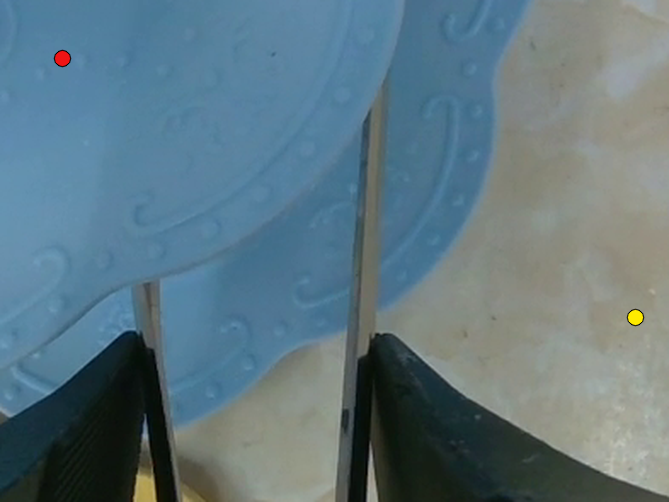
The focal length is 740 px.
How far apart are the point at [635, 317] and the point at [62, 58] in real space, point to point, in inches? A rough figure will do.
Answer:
Somewhere around 7 inches.
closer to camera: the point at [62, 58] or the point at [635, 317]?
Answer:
the point at [62, 58]
